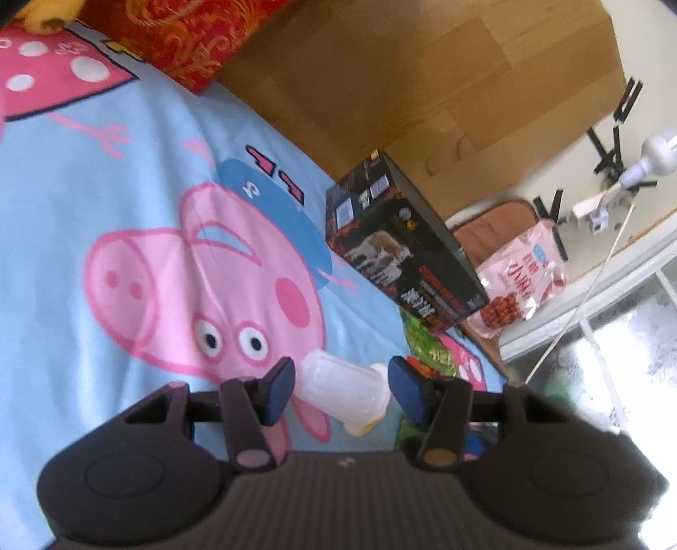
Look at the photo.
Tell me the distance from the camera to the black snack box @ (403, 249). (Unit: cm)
approx. 29.0cm

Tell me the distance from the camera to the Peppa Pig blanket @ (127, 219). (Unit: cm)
approx. 12.9cm

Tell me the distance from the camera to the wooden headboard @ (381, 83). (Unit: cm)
approx. 34.0cm

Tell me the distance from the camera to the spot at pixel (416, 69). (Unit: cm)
approx. 32.2cm

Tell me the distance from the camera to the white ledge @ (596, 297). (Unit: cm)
approx. 62.2cm

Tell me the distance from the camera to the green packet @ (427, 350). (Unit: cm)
approx. 33.0cm

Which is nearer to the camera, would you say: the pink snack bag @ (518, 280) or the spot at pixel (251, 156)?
the spot at pixel (251, 156)

